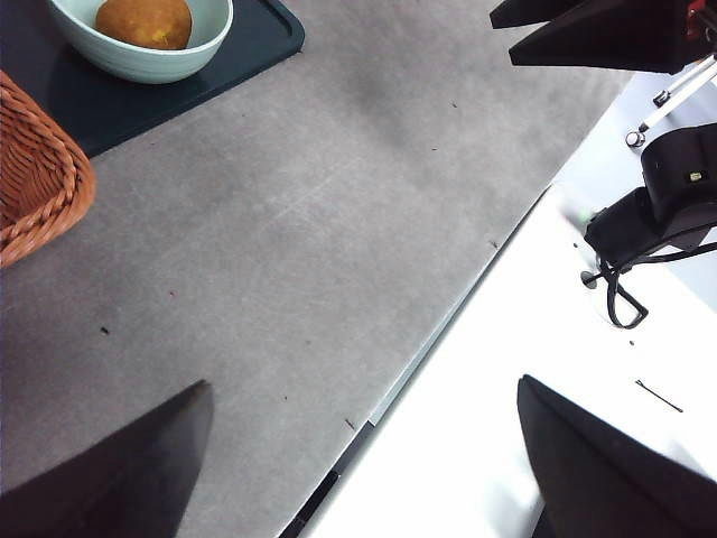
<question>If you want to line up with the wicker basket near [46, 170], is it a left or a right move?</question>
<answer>left</answer>
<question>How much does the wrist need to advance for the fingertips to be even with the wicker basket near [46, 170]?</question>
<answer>around 164 mm</answer>
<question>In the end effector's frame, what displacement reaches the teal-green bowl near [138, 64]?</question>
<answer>149 mm left, 80 mm up, 251 mm forward</answer>
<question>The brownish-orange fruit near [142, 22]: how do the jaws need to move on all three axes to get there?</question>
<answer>150 mm left, 106 mm up, 270 mm forward</answer>
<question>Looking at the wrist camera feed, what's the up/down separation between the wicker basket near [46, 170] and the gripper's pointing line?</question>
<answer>26 mm up</answer>
